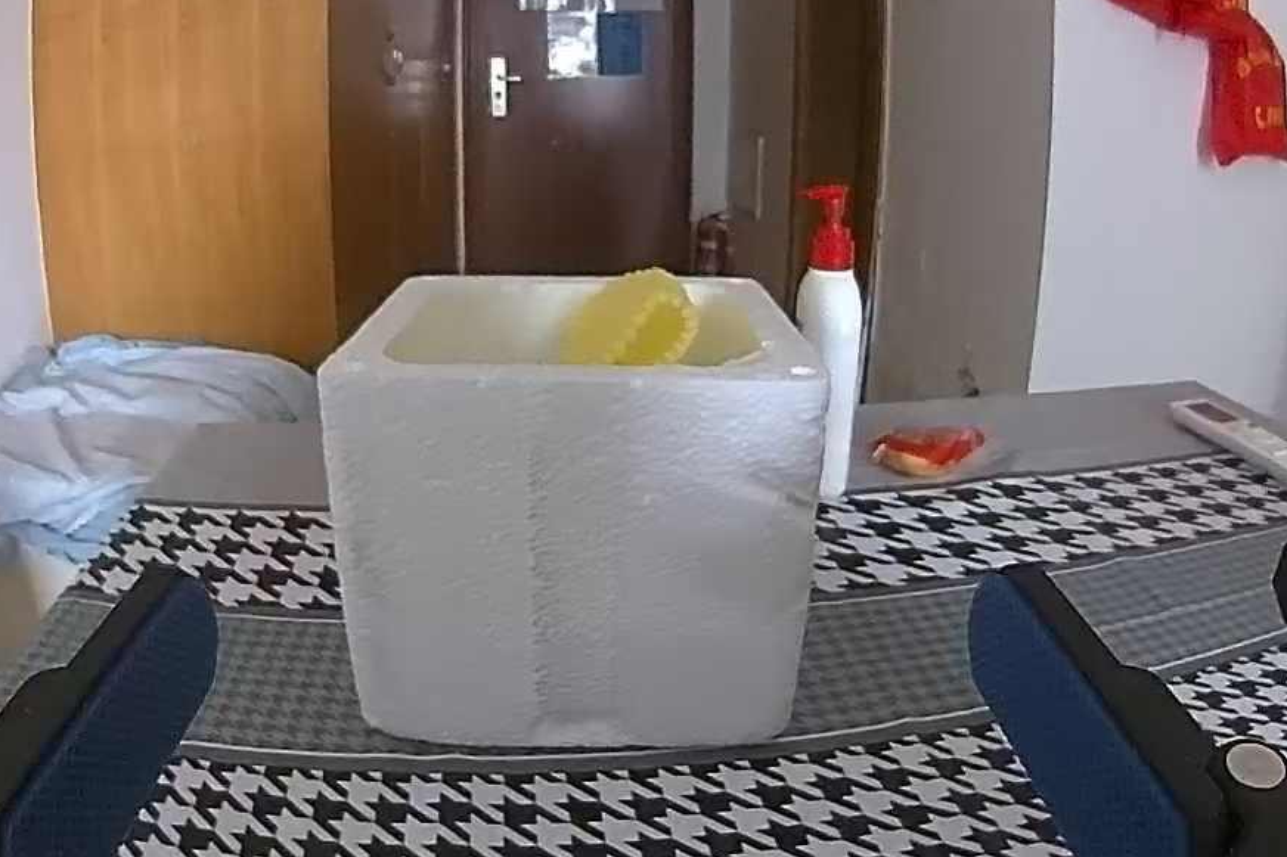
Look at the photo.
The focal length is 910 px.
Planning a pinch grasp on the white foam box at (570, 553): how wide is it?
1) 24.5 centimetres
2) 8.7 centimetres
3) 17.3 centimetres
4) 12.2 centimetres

3)

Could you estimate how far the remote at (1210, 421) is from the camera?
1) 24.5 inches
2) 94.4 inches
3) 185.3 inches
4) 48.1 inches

1)

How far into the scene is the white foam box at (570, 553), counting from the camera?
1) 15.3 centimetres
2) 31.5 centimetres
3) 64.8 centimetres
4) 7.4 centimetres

2)

